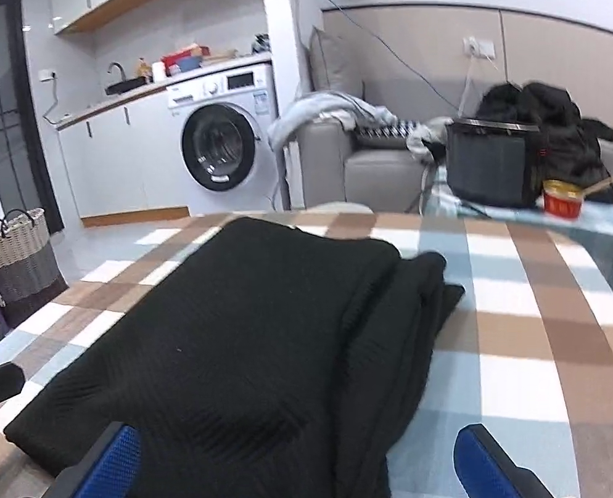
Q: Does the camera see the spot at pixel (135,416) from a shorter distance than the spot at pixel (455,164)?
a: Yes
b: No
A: a
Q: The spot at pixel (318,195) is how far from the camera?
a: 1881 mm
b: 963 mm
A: a
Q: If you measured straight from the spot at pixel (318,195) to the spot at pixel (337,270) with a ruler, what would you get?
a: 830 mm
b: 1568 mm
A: b
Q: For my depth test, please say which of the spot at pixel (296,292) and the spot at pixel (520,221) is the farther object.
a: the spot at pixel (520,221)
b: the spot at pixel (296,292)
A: a
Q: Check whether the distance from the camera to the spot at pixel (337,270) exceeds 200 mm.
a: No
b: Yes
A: b
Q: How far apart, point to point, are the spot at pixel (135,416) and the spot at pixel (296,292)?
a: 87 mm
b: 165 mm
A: b
